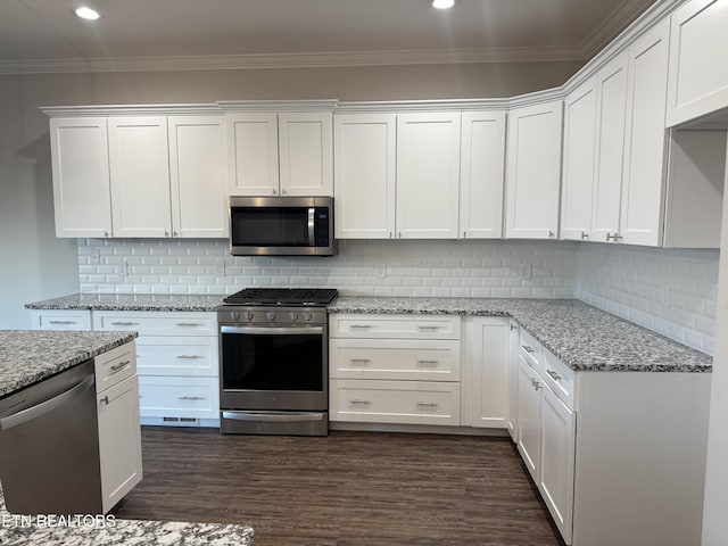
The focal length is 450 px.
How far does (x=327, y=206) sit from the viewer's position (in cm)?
339

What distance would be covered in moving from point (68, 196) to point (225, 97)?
1490 mm

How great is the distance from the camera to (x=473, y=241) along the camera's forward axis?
145 inches

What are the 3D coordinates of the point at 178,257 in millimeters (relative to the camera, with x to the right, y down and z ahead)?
(-1610, -133, 3893)

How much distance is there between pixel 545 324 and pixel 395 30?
7.38 feet

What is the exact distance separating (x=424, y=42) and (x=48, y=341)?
3111 millimetres

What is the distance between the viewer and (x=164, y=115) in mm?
3484

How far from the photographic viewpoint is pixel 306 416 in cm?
327

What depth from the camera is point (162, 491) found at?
2.58m

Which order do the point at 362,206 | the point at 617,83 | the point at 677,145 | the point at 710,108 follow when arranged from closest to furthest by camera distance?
the point at 710,108, the point at 677,145, the point at 617,83, the point at 362,206

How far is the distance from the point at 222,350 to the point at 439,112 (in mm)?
2384

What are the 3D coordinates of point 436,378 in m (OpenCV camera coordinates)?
(0.52, 0.76, 3.24)

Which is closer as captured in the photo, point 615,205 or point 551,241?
point 615,205

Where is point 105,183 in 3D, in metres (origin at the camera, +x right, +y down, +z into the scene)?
(-2.05, -0.71, 3.57)

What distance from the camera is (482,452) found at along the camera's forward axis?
3.05 m

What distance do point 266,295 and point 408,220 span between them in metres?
1.24

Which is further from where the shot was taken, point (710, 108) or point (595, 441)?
point (595, 441)

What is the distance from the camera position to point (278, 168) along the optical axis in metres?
3.44

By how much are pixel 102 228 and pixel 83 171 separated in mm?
468

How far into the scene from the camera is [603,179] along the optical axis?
2418mm

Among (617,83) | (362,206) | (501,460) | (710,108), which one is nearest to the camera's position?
(710,108)

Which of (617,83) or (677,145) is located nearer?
(677,145)

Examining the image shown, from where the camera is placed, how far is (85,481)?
2.06 m
